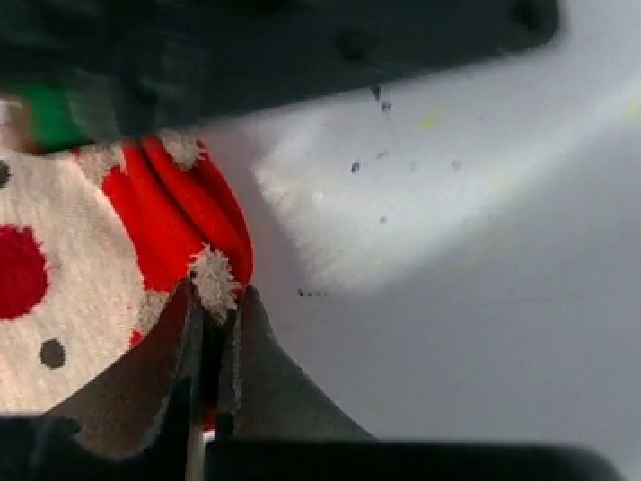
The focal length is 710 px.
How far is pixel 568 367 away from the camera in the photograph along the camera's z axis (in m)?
0.162

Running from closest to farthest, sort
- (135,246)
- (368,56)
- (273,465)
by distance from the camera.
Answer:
(273,465)
(368,56)
(135,246)

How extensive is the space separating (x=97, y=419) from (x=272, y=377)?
0.025 m

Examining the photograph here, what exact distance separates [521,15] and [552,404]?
0.114 metres

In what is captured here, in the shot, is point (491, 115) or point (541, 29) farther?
point (491, 115)

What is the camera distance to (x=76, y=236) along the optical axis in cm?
16.1

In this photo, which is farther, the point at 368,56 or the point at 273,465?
the point at 368,56

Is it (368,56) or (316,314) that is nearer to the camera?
(368,56)

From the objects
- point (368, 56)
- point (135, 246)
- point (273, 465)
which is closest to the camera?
point (273, 465)

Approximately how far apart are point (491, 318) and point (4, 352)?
0.114 metres

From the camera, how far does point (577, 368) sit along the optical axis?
0.531 ft

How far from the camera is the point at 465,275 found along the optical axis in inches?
6.41

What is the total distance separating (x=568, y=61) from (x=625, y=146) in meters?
0.022

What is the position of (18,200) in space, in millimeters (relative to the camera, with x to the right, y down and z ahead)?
(-72, -10, 162)

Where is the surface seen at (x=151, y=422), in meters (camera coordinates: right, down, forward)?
(-0.019, 0.020, 0.076)

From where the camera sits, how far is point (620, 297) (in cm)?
16.0

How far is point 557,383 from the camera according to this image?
0.162 metres

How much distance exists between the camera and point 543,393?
16.3 cm

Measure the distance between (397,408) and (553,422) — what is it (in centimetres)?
3.4

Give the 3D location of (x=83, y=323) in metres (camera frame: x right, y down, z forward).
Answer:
(-0.056, 0.020, 0.162)

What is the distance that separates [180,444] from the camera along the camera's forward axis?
72mm

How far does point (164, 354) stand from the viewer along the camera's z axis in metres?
0.100

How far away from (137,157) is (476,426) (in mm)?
97
